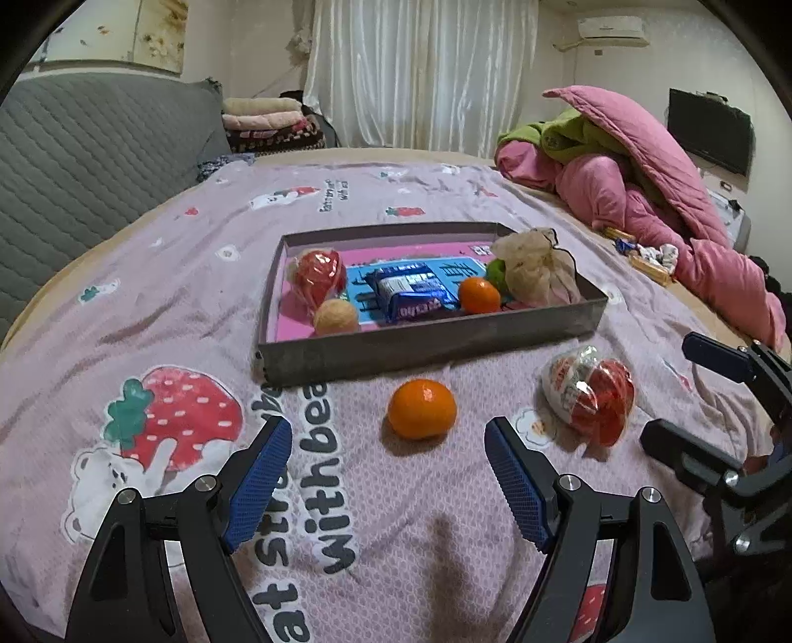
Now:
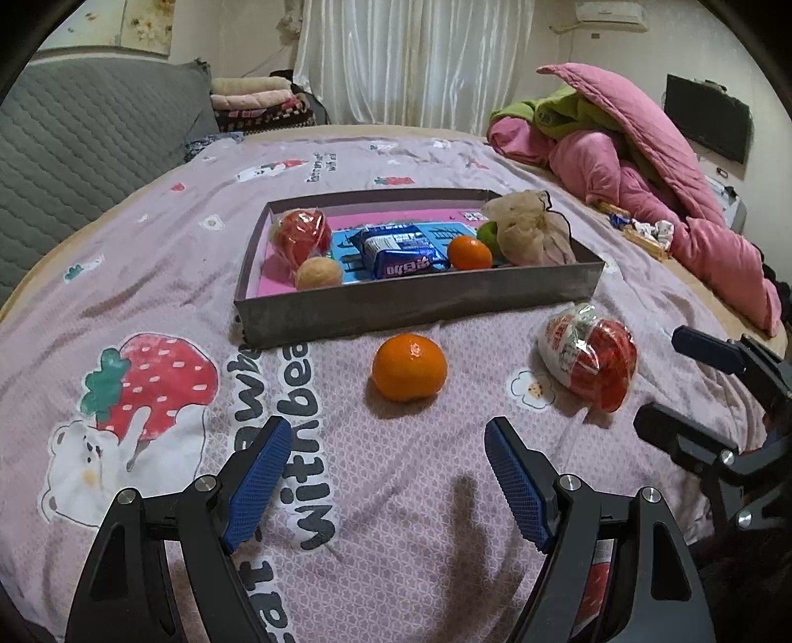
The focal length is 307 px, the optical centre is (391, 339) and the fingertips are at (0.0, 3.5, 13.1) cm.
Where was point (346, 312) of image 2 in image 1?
[362, 354]
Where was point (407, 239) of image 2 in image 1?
[420, 280]
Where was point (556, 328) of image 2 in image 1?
[559, 369]
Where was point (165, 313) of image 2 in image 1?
[185, 344]
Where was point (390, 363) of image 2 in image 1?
[405, 407]
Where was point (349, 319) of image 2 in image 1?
[365, 360]
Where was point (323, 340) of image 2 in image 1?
[341, 381]
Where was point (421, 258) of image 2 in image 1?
[433, 300]
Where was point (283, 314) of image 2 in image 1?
[302, 355]
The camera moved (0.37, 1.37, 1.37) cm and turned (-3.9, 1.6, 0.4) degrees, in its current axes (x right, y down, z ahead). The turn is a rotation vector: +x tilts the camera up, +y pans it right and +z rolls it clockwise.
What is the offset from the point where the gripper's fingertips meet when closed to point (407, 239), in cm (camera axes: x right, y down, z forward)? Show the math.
Match in image 1: (420, 280)
Lens distortion: too large to triangulate
Depth by eye ≈ 23.7 cm
Right of the camera ≈ 1.3 cm
Down from the camera ≈ -8.1 cm
Offset = (right, down, depth) - fingertips = (1.3, -8.1, 23.7) - (0.0, 3.5, 13.1) = (1.3, -11.6, 10.6) cm
Would the fingertips close on that exact spot? no
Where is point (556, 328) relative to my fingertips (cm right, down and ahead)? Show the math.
Match in image 1: (559, 369)
Lens distortion: too large to triangulate
Depth by eye ≈ 16.9 cm
Right of the camera ≈ 10.2 cm
Down from the camera ≈ -0.7 cm
Offset = (right, down, depth) - fingertips = (10.2, -0.7, 16.9) - (0.0, 3.5, 13.1) = (10.2, -4.2, 3.8) cm
Would the fingertips close on that exact spot? no
